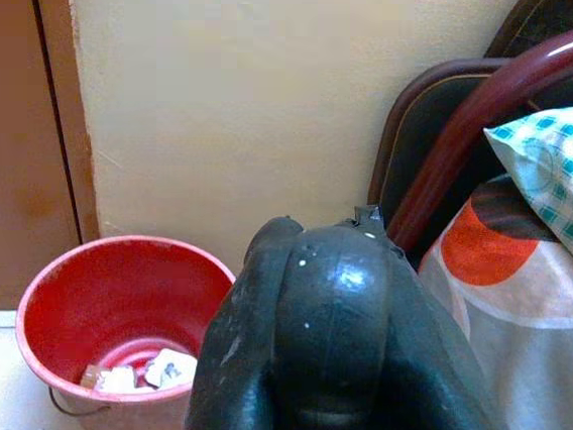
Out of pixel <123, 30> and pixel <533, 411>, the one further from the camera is pixel <123, 30>.
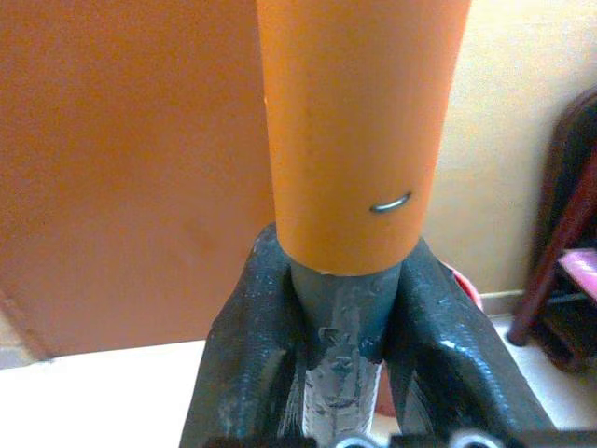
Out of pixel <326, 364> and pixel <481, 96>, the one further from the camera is pixel <481, 96>.
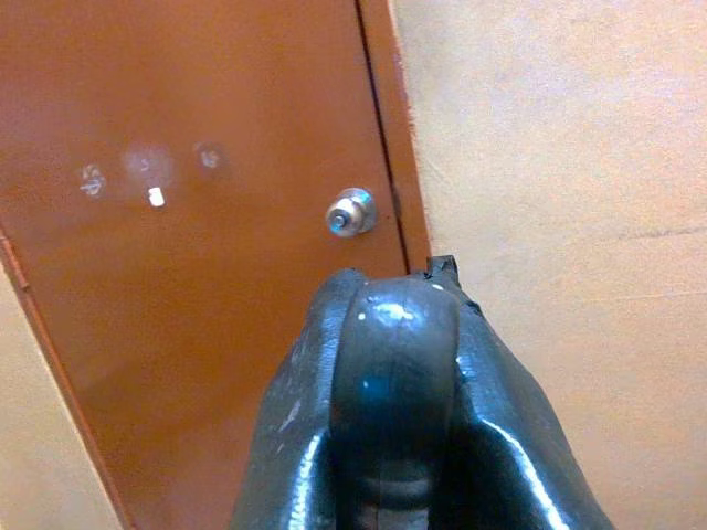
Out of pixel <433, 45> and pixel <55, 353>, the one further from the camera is pixel <55, 353>.
